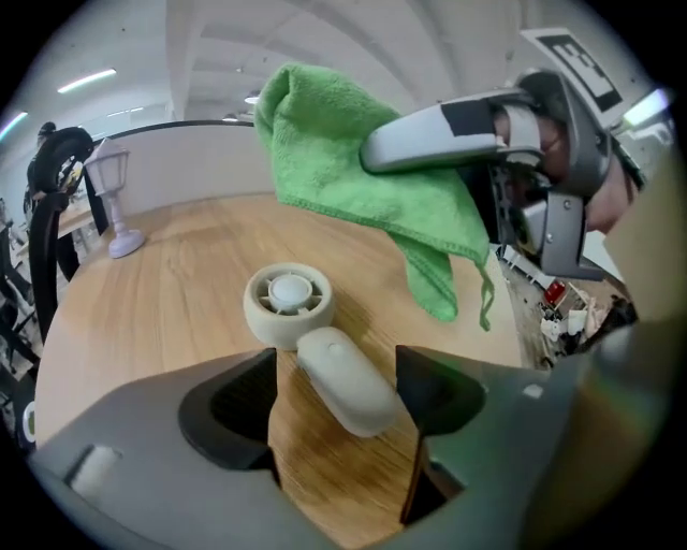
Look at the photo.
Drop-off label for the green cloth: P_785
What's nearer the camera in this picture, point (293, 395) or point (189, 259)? point (293, 395)
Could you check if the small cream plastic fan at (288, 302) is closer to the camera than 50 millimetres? no
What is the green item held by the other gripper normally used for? Wiping and cleaning surfaces
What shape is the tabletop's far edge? Curved
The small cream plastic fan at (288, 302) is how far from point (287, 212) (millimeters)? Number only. 356
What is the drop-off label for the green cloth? P_785
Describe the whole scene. A wooden table stands in a bright indoor workspace, with a cream-coloured device lying on it and a small pale lantern-shaped lamp post near the far left. A second gripper on the right holds a green cloth above the table. Dark jaws are visible at the bottom of the view, and the background is cluttered.
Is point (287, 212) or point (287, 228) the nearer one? point (287, 228)
